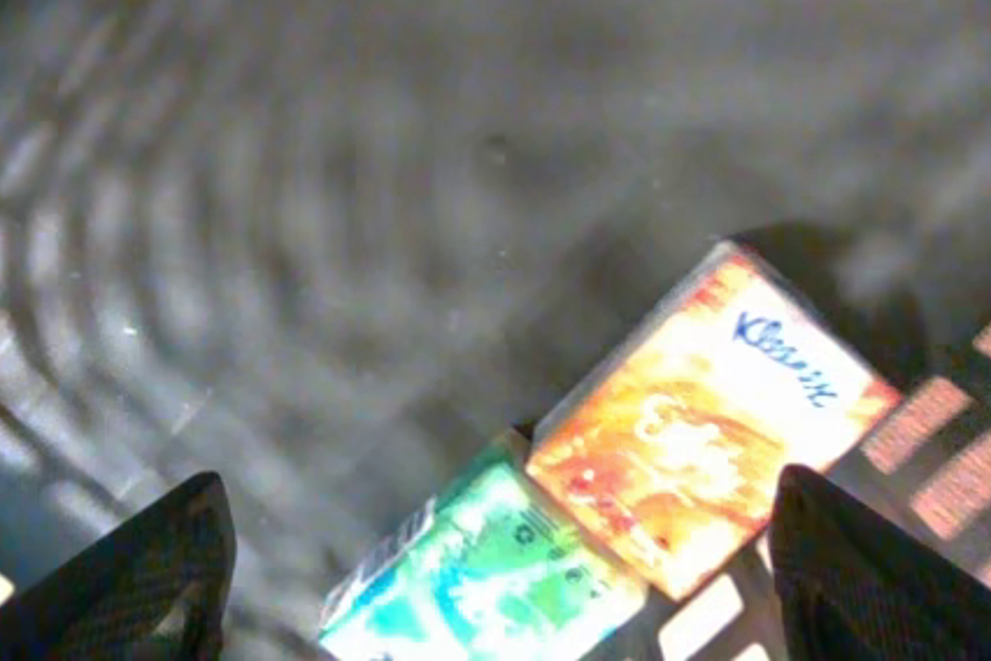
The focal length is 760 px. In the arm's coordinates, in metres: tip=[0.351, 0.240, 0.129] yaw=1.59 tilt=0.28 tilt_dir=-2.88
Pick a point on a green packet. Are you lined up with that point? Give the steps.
Green packet: at (492, 583)
Going straight down, the gripper lands at: (530, 296)
Offset right in the picture ~ -0.007 m
Offset up in the picture ~ -0.069 m
Picture right, in the arm's axes = (cos(yaw), sin(yaw)) = (cos(1.59), sin(1.59)) = (-0.019, 1.000)
Picture up, in the arm's axes = (-sin(yaw), cos(yaw)) = (-1.000, -0.019)
Move = offset right * picture right + offset up * picture up = -0.007 * (-0.019, 1.000) + (-0.069) * (-1.000, -0.019) = (0.069, -0.006) m
Target = tip + move = (0.351, 0.240) + (0.069, -0.006) = (0.420, 0.234) m
Length of the move = sqrt(0.069**2 + (-0.006)**2) = 0.069 m
Lined up (within 0.02 m)? 0.069 >= 0.02, so no
